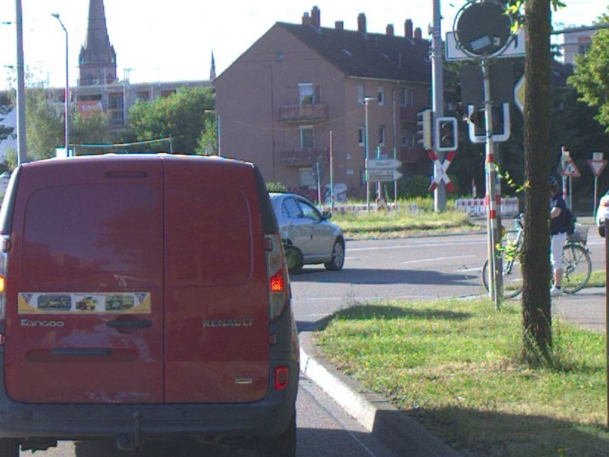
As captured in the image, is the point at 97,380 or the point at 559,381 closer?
the point at 97,380

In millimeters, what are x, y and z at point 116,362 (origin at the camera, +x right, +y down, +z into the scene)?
(-964, 686, 13018)

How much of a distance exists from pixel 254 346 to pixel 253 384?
0.19m

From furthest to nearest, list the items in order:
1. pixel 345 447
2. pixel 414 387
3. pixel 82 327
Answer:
pixel 414 387
pixel 345 447
pixel 82 327

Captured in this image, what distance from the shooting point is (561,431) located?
49.4 feet

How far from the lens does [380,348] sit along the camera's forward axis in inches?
880

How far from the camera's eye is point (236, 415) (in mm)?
13111

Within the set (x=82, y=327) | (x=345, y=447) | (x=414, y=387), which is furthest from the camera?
(x=414, y=387)

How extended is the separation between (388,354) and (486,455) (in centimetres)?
809

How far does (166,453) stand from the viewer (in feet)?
42.8

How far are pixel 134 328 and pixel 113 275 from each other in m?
0.29

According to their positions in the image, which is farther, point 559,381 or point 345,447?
point 559,381

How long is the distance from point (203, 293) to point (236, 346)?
1.05 feet

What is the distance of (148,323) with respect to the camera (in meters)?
13.0

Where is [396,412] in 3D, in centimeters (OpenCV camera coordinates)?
(62, 122, 1708)

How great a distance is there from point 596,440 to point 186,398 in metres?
2.66

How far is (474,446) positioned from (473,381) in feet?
13.7

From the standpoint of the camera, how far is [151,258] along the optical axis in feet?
42.8

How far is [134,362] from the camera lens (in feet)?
42.8

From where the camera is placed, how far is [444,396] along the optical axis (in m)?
17.5

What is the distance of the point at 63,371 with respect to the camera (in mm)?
12929

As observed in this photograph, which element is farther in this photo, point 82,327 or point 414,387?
point 414,387

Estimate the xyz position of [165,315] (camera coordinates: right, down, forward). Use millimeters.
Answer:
(-714, 443, 13066)
